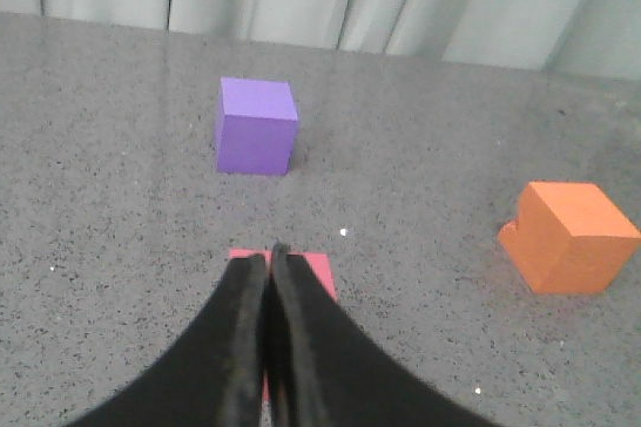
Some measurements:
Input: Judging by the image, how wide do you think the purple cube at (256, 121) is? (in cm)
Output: 6.5 cm
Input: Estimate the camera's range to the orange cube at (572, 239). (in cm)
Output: 39.8 cm
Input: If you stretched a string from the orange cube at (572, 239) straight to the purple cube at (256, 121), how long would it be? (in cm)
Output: 24.2 cm
